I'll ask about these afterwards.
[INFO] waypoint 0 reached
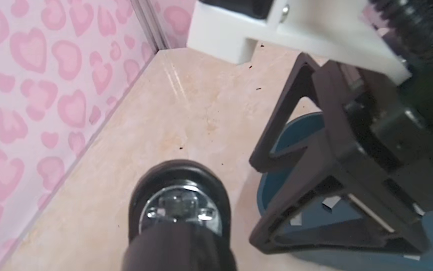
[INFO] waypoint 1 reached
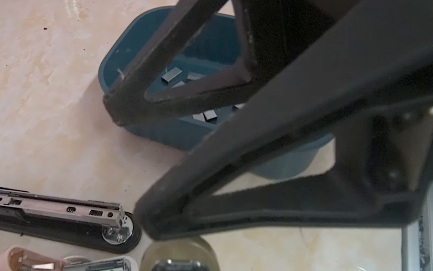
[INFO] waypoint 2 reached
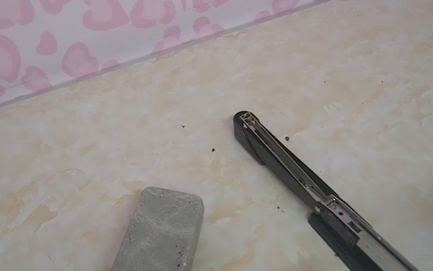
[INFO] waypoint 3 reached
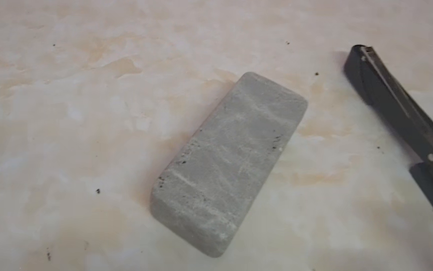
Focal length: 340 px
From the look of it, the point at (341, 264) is twenty-six centimetres from the camera.
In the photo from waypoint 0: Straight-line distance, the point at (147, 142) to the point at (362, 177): forty-nine centimetres.
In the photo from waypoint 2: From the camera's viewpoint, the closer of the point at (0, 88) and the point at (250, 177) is the point at (250, 177).
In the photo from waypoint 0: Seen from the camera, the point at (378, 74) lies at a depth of fifteen centimetres.
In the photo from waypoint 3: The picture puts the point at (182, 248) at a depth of twenty-five centimetres.
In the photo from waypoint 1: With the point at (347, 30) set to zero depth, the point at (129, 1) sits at forty-seven centimetres.
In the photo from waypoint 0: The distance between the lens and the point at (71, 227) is fifty centimetres.
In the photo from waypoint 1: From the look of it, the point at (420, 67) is seven centimetres from the camera.
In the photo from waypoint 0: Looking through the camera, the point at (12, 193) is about fifty-three centimetres away.
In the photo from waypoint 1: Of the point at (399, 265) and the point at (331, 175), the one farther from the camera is the point at (399, 265).
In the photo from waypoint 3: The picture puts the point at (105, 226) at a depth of twenty-five centimetres.
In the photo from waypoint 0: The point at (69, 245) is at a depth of forty-eight centimetres.
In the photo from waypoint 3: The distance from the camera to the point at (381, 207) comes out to thirty centimetres.
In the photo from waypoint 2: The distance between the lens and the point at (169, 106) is forty-seven centimetres.
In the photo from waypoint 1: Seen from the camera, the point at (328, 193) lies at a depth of eleven centimetres.
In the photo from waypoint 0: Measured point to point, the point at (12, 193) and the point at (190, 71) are forty centimetres apart.
